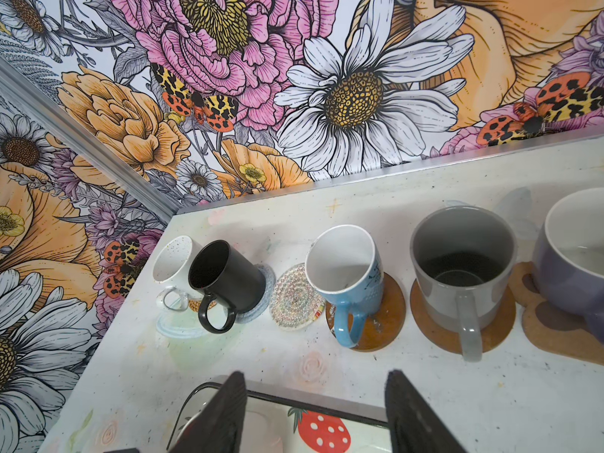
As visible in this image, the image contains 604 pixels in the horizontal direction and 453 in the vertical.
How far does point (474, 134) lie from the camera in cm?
41.8

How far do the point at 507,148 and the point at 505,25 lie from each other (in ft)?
0.542

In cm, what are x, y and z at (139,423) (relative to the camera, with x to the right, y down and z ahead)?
(-26.6, 30.2, 41.5)

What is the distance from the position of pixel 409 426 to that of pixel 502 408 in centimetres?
25.8

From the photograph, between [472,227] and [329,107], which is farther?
[329,107]

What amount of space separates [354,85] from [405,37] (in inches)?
3.49

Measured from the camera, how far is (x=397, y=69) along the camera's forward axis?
374 mm

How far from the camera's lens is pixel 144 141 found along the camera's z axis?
0.633 metres

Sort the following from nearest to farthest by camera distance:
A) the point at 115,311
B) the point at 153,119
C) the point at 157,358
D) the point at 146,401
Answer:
the point at 146,401 → the point at 157,358 → the point at 153,119 → the point at 115,311

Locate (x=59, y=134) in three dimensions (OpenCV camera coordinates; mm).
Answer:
(-550, -196, 621)

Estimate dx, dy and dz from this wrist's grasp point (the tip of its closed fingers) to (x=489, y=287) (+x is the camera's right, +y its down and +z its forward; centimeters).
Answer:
(14.1, -1.1, 9.4)

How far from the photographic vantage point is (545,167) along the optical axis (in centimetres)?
34.3

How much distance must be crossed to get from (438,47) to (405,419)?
41.7 cm

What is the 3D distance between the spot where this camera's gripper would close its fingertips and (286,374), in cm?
29.2

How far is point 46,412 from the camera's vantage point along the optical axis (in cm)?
54.6

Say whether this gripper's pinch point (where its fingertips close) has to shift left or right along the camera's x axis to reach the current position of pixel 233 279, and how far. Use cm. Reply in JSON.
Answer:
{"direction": "left", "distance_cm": 10.6}

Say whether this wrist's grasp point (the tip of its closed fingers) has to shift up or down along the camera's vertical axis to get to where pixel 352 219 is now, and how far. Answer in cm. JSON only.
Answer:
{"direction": "up", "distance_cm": 6.6}

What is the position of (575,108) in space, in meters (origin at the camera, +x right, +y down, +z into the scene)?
(0.397, -0.159, 0.355)

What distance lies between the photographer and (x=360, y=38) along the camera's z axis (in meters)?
0.357

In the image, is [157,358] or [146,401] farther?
[157,358]

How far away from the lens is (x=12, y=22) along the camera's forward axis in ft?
1.582

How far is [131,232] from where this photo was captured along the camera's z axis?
2.423 ft

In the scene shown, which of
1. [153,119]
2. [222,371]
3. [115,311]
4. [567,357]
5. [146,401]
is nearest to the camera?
[567,357]

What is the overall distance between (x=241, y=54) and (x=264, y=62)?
0.039 meters

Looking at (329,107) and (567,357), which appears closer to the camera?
(567,357)

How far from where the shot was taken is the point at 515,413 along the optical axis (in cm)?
22.2

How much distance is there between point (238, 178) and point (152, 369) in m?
0.417
